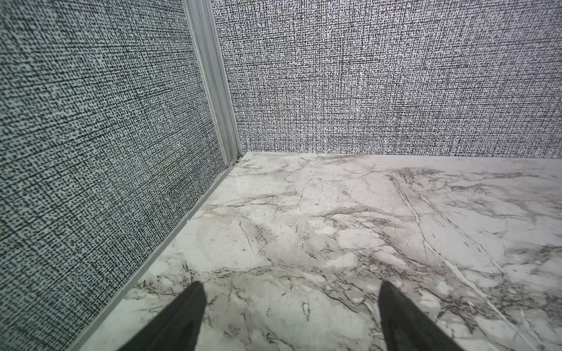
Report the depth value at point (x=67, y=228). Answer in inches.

Roughly 9.2 in.

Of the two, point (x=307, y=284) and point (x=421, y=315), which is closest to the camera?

Point (x=421, y=315).

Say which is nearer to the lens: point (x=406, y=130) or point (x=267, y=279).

Point (x=267, y=279).

